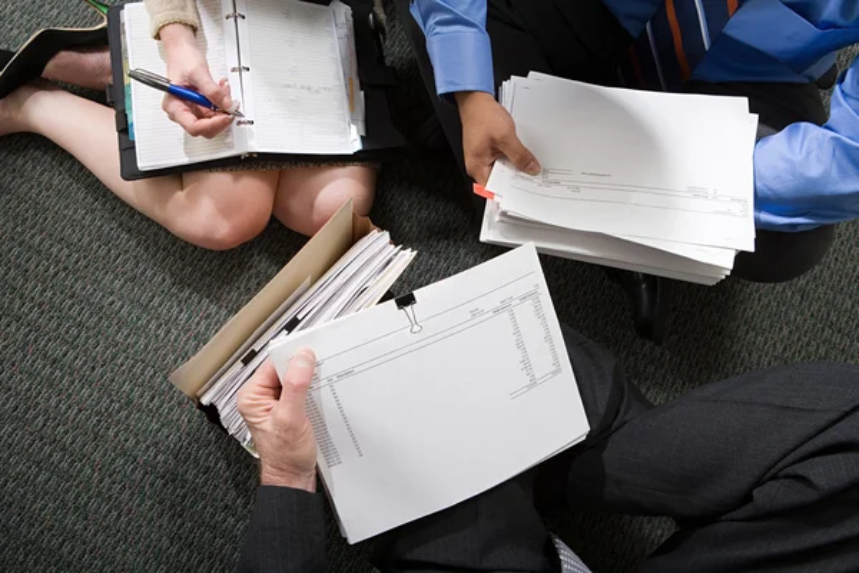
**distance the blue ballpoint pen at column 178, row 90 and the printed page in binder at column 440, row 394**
44.6 cm.

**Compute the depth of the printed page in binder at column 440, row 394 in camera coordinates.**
82.2 cm.

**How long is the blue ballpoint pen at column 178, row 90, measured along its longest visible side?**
13.8 cm.

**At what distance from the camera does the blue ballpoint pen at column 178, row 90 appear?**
90.7 cm.

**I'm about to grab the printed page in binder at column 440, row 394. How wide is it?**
28.1 cm.

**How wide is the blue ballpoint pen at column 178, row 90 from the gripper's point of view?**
1.2 cm.

